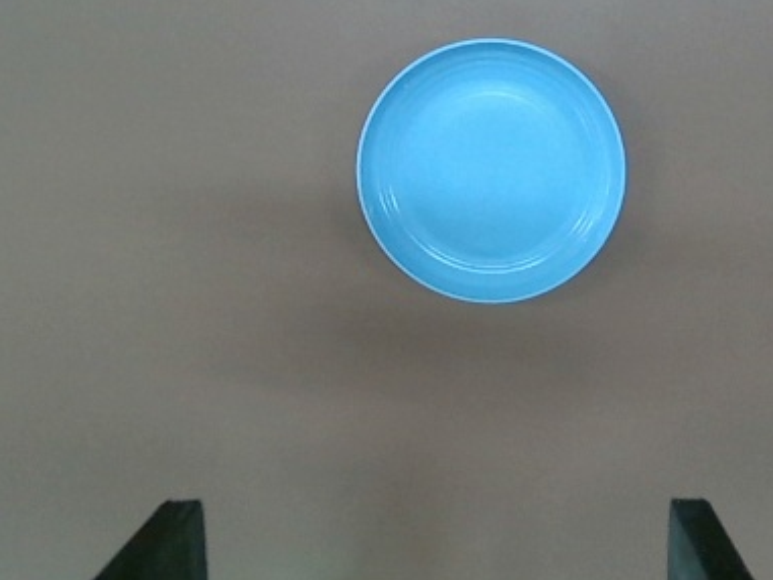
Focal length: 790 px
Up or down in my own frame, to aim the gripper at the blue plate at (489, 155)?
Up
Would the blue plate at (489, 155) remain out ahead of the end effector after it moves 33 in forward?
No
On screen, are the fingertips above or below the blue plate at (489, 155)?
Below
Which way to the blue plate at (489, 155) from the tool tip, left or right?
Right
